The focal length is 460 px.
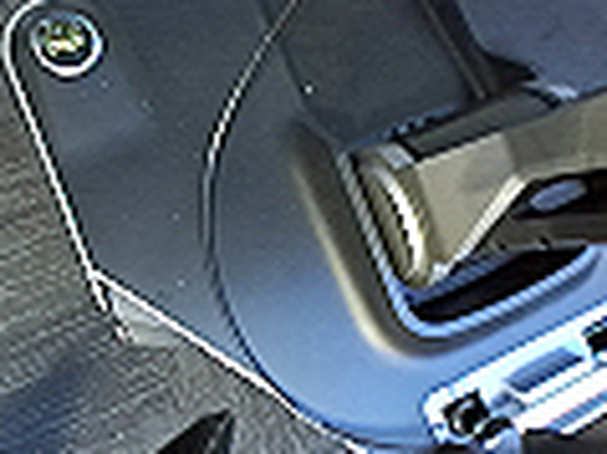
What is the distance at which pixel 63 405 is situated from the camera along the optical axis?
2.052ft

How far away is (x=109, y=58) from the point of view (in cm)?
40.1

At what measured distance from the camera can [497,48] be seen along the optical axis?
0.472m

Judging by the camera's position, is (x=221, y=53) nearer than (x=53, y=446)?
Yes

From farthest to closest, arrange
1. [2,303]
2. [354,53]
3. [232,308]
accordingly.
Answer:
[2,303] → [354,53] → [232,308]

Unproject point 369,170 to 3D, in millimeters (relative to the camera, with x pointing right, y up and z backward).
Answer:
(53, 45, -370)

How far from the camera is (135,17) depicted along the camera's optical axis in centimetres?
41.2

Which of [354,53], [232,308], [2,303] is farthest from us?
[2,303]

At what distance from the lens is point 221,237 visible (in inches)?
15.53

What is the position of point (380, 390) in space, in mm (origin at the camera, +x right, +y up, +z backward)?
(66, -142, -394)

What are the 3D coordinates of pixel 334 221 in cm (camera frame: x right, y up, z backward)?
(2.7, 0.4, -40.0)

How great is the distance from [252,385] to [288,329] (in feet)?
1.141

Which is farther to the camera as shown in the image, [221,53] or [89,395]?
[89,395]

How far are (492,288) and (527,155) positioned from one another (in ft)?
0.741

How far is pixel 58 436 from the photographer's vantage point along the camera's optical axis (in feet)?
2.040

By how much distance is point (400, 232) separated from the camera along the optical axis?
35.5 cm

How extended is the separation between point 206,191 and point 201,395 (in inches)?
15.77

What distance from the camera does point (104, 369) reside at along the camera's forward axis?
64.1 centimetres

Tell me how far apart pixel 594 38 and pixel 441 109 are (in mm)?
183

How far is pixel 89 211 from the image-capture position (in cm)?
38.1

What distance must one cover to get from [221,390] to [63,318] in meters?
0.250

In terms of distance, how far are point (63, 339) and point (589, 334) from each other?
0.643 metres

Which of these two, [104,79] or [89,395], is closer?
[104,79]
